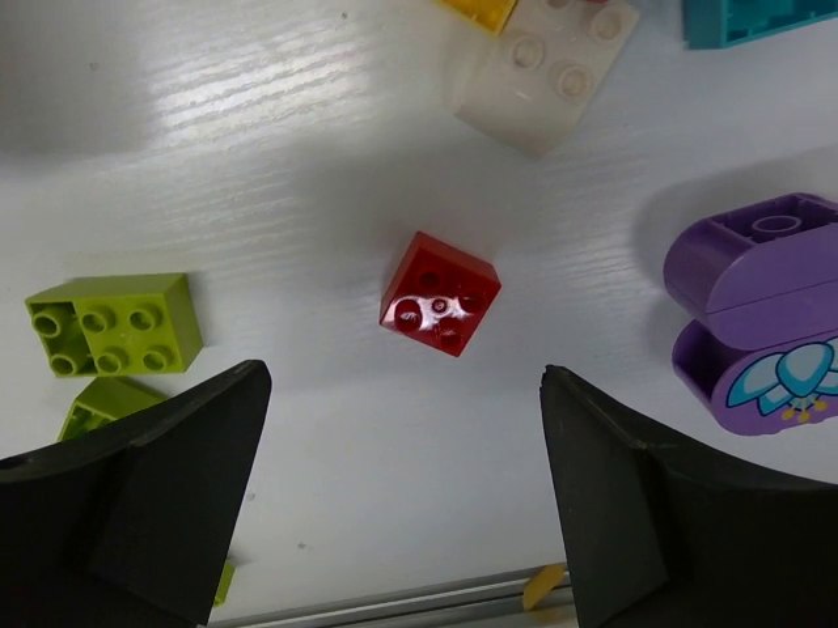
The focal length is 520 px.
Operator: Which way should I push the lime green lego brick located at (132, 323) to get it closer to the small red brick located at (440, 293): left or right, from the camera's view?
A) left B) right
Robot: B
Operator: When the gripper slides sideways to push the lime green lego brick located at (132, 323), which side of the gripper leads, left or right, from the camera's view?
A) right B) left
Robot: B
